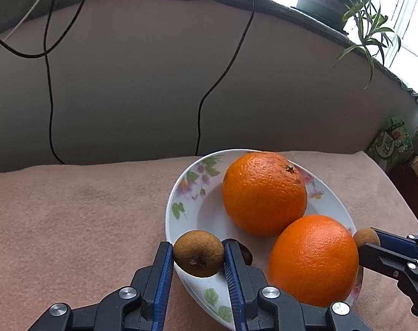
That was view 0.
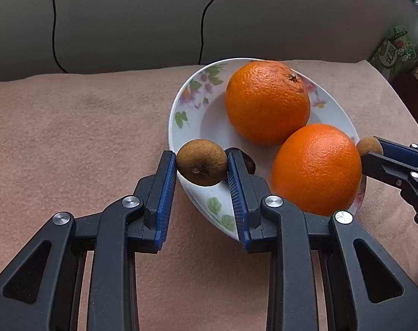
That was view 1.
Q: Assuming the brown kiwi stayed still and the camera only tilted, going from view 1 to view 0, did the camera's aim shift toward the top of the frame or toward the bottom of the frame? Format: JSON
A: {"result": "toward the top of the frame"}
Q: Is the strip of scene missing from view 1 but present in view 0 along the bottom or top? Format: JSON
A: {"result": "top"}
